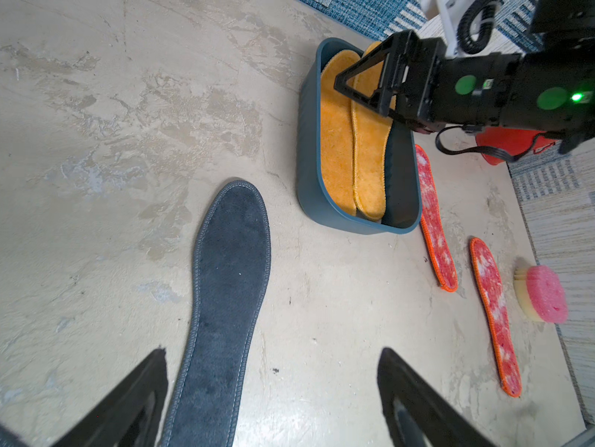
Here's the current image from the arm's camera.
teleop check: sideways distance from claw to the felty grey insole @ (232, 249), in inches?
Maybe 1.7 in left.
